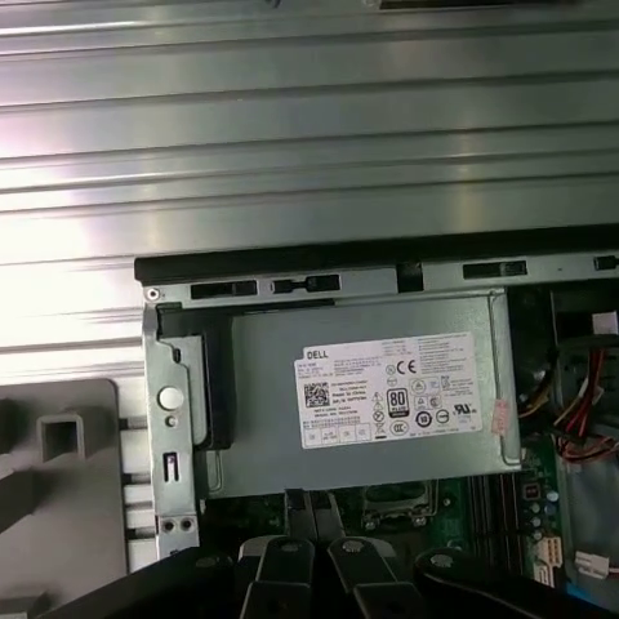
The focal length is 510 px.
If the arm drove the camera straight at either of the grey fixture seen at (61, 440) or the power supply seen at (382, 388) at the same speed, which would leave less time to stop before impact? The power supply.
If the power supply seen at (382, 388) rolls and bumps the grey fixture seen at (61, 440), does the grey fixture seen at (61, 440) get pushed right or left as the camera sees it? Left.
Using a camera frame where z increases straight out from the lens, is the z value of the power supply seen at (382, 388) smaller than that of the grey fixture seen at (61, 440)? Yes.
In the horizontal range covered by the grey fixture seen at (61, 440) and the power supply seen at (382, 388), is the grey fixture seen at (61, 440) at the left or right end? Left.
